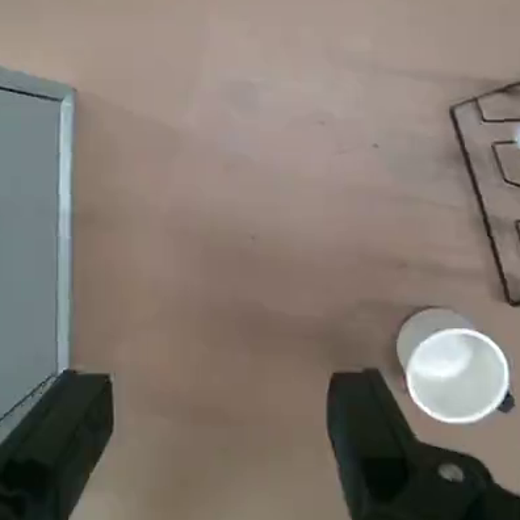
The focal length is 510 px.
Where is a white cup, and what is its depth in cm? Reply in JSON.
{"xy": [455, 367], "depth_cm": 56.1}
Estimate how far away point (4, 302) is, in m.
0.479
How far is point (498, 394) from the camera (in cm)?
48.0
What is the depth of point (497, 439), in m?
0.573
